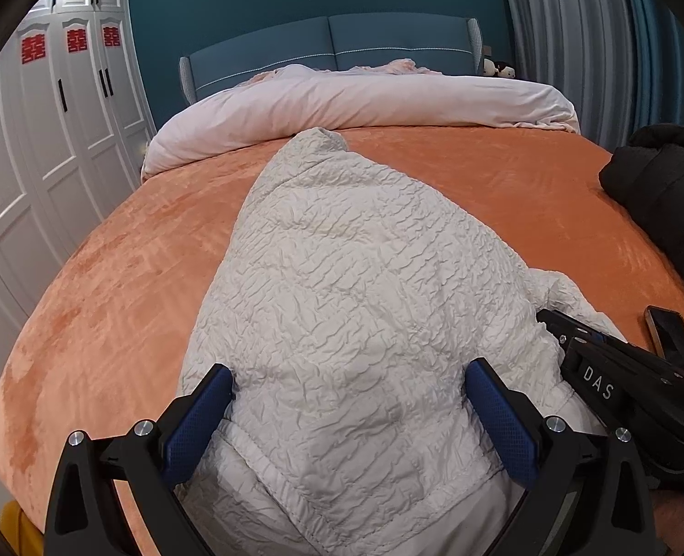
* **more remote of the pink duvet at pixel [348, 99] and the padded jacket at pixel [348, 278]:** the pink duvet
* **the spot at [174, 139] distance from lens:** 82.1 centimetres
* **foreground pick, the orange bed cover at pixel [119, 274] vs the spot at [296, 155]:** the spot at [296, 155]
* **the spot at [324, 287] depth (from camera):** 12.3 centimetres
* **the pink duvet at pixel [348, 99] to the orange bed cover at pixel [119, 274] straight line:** 75.1 centimetres
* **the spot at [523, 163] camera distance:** 47.3 centimetres
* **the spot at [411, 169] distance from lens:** 47.3 centimetres
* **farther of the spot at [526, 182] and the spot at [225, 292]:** the spot at [526, 182]
